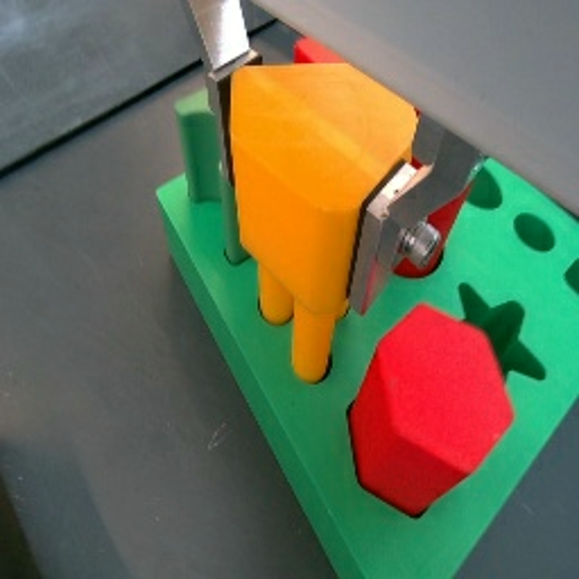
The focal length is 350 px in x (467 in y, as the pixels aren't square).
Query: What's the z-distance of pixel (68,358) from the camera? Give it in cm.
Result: 23.5 centimeters
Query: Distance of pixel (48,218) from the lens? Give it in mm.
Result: 288 millimeters
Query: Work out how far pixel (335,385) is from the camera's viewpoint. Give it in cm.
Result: 18.1 centimeters
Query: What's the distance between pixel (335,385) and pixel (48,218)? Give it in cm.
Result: 25.8 centimeters
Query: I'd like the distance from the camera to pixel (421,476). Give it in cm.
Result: 13.0 centimeters
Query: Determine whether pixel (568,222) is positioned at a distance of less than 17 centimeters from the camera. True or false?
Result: False
